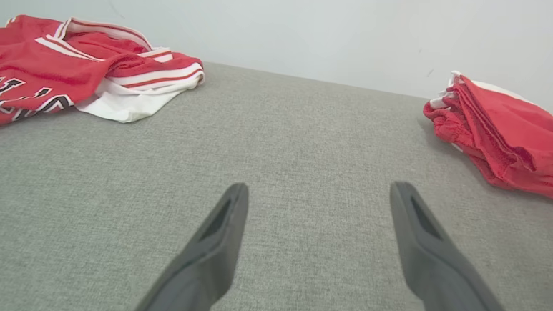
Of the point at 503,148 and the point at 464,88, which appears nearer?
the point at 503,148

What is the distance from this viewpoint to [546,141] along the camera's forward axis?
0.29 metres

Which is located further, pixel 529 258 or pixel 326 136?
pixel 326 136

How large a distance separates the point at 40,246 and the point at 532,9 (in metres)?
0.77

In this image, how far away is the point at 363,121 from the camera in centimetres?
38.1

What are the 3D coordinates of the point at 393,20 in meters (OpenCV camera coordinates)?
(0.212, -0.242, 0.624)

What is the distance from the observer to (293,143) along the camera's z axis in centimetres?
32.3

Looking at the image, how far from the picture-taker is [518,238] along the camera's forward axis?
247 millimetres

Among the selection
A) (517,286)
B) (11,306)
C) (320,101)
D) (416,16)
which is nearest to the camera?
(11,306)

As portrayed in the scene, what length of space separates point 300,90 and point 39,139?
10.88 inches

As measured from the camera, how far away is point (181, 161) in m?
0.29

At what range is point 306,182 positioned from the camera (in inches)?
10.94

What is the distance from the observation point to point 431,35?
0.63m

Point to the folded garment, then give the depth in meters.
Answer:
[529,144], 0.284 meters

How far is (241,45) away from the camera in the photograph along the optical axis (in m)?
0.68

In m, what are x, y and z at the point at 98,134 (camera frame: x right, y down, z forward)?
(-0.151, -0.018, 0.316)

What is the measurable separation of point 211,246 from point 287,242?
0.500ft

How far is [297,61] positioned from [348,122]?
340mm
